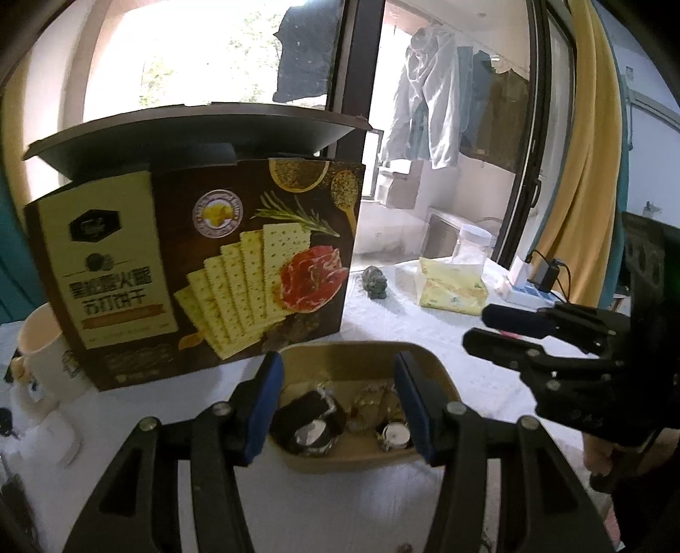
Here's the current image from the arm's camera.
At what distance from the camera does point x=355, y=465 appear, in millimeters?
165 millimeters or so.

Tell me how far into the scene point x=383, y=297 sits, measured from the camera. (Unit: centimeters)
Estimated at 42.1 centimeters.

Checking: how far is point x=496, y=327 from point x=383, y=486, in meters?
roughly 0.160 meters

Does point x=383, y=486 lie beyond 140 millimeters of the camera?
Yes.

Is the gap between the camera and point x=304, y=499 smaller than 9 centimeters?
No.

